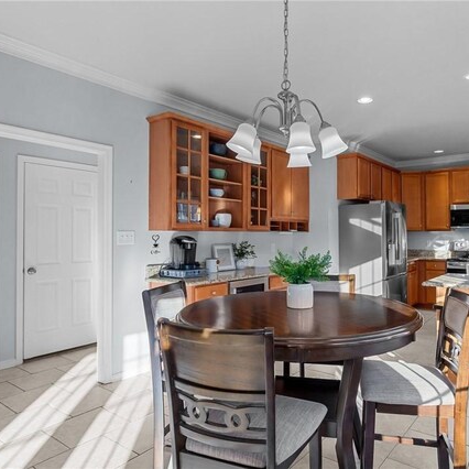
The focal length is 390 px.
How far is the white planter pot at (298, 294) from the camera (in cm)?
201.2
